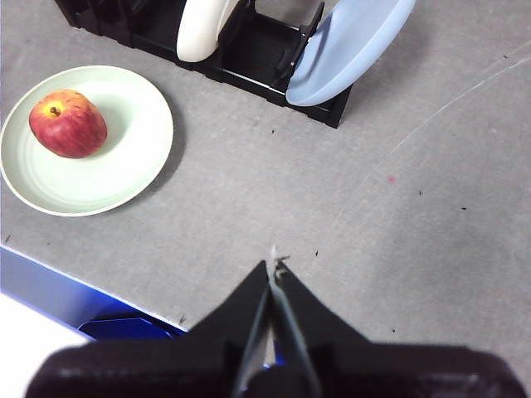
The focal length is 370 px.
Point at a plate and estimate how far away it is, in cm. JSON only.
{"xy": [125, 158], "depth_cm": 45.5}
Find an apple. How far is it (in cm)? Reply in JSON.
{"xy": [69, 123], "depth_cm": 39.8}
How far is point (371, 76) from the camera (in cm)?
51.1
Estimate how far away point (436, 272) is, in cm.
42.4
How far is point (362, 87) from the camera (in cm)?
50.5
